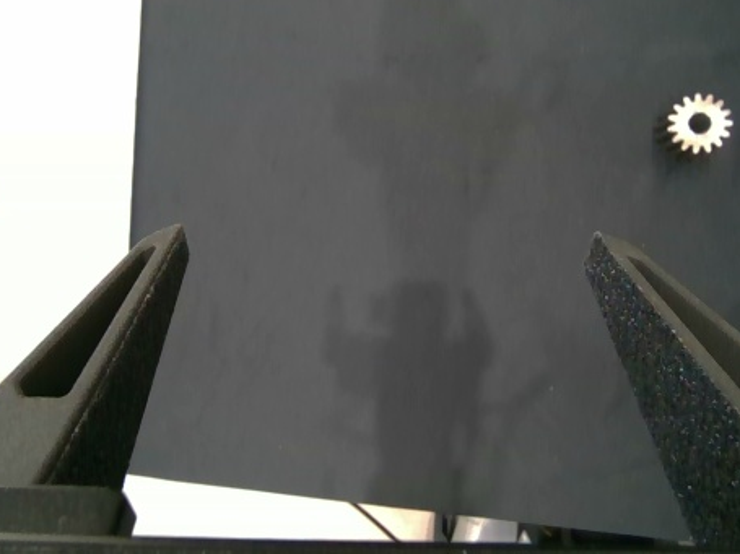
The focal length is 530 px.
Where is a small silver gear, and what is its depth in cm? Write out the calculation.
Position in the image: (698, 121)
Opposite edges: (670, 135), (728, 113)
Apparent size = sqrt((728 - 670)^2 + (135 - 113)^2) = 62 px
Physical size ≈ 4.2 cm
Distance = focal length * physical size / apparent size = 530 * 4.2 / 62 = 35.9 cm
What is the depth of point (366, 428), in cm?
42.8
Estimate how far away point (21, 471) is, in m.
0.06
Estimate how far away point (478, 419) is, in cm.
41.5
